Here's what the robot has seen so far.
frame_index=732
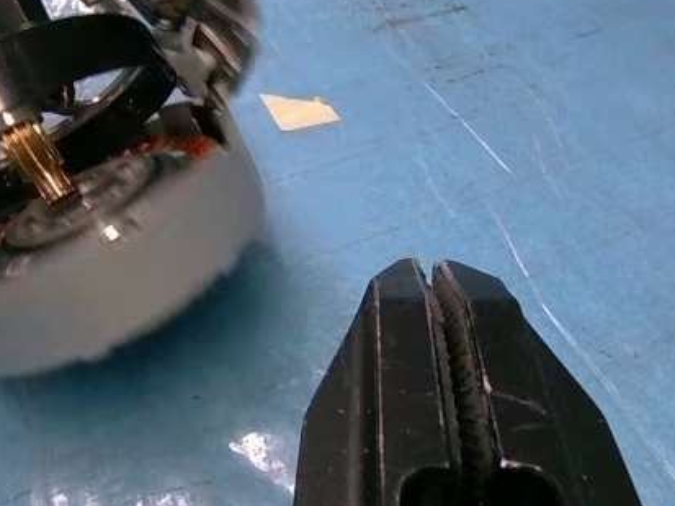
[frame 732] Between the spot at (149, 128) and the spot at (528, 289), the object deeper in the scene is the spot at (528, 289).
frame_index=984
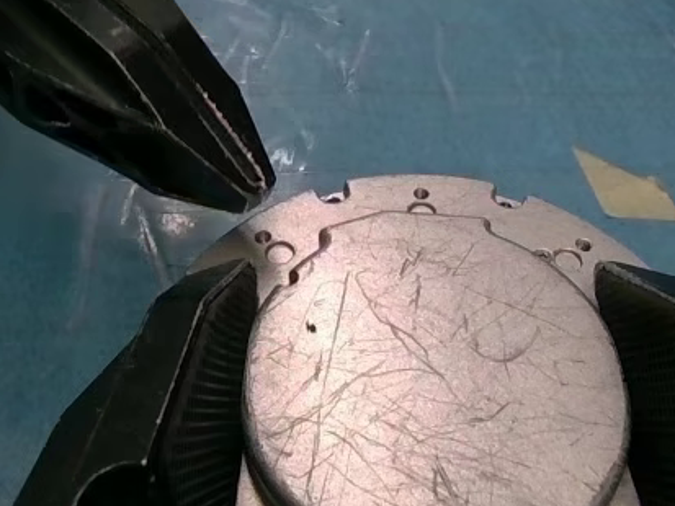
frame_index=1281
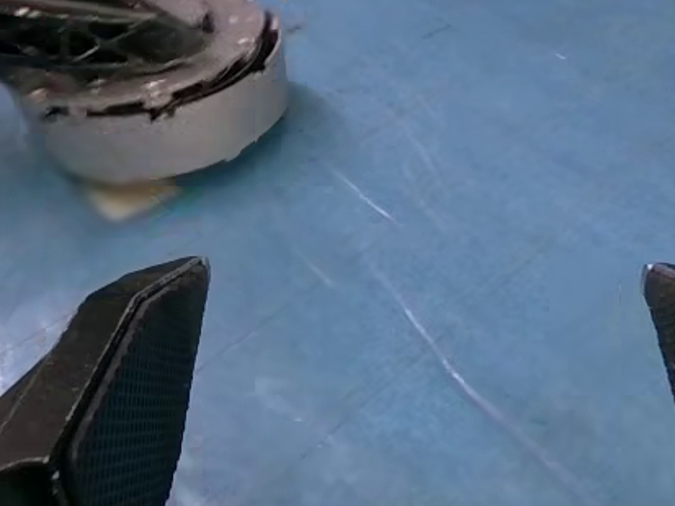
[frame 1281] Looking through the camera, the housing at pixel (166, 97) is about 19.5 cm away.
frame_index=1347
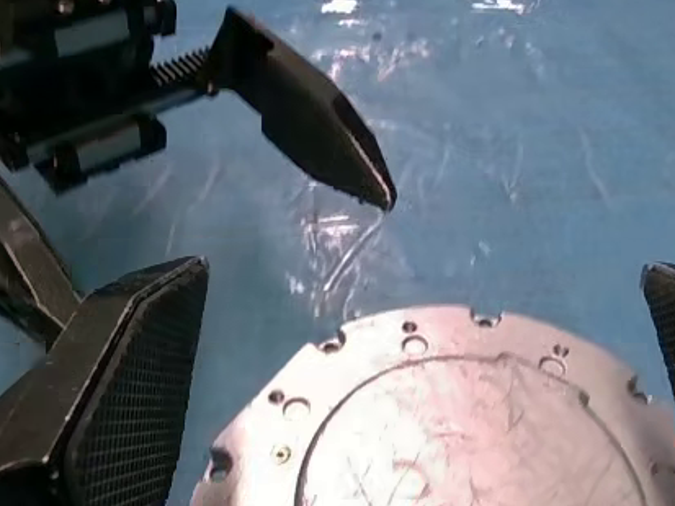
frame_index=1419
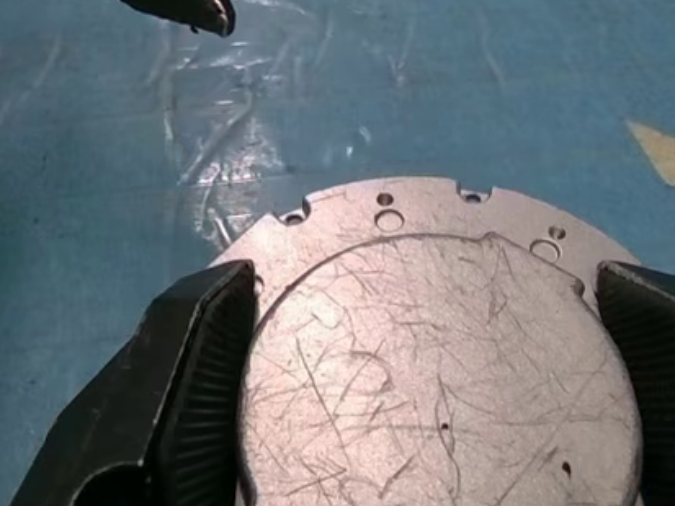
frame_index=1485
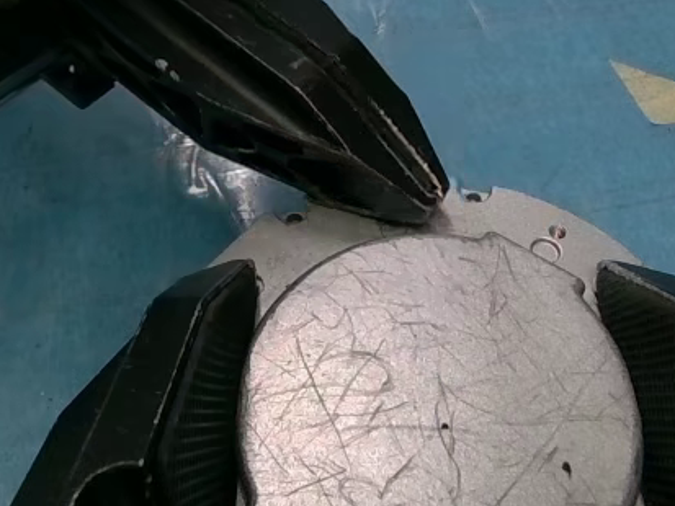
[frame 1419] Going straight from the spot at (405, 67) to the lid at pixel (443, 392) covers 15.1 cm.
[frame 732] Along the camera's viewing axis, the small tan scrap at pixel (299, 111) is 26.8 cm out.
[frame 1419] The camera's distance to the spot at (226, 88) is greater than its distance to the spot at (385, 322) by 11.0 cm.
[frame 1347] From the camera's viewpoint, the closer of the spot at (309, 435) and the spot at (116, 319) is the spot at (116, 319).
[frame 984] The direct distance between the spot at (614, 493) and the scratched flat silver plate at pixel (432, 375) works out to 2.5 cm.
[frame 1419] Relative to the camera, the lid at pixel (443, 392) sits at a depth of 8.5 cm.
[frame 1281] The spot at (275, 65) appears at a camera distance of 22.2 cm.
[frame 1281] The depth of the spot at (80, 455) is 6.2 cm.
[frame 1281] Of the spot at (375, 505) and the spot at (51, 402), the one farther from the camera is the spot at (375, 505).
